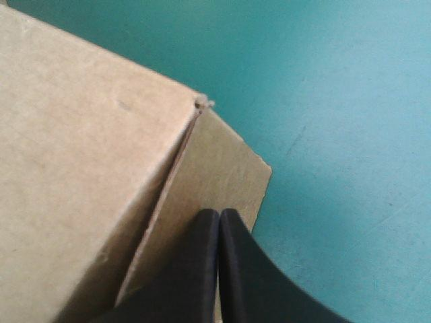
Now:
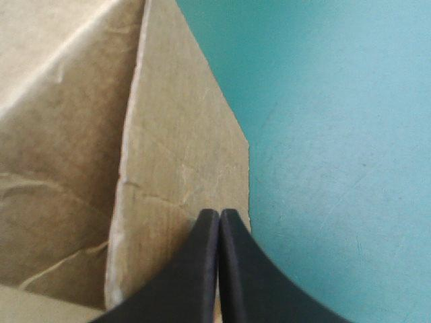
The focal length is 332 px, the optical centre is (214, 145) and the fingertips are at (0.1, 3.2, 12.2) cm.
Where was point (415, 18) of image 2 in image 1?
out of view
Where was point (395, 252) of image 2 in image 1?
[410, 294]
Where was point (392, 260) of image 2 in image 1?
[406, 301]
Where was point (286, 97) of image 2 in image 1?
[315, 122]
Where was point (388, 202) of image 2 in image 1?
[410, 245]
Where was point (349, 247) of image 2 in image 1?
[364, 285]
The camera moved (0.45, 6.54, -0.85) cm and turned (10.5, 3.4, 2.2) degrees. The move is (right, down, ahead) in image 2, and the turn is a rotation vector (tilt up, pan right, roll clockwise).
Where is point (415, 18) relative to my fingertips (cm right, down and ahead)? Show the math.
Same point in image 1: out of view, so can't triangulate
Depth by eye: about 25.9 cm
Right of the camera: about 15.5 cm
Down from the camera: about -9.8 cm
From the fingertips = (right, down, depth) - fingertips = (15.5, -9.8, 25.9) - (0.1, 3.2, 12.2) = (15.4, -13.0, 13.7) cm
Between the fingers? no
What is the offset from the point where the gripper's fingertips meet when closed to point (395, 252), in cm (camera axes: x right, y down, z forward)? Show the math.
Same point in image 1: (410, 294)
Lens distortion: small
With the camera's turn undone = (410, 294) rotated by (-10.5, -3.4, -2.2) degrees = (410, 359)
Disparity in y = 359 - 252 = 107 px
Pixels from centre = 359 - 145 = 214 px
Depth = (focal length * move down - pixels from centre * move ahead) / disparity = (332 * 6.54 - 214 * (-0.85)) / 107 = (2171.28 - (-181.9)) / 107 = 2353.18 / 107 = 22.0 cm
Right of the camera: about 11.8 cm
Down from the camera: about 7.0 cm
From the fingertips = (right, down, depth) - fingertips = (11.8, 7.0, 22.0) - (0.1, 3.2, 12.2) = (11.7, 3.8, 9.8) cm
Between the fingers? no
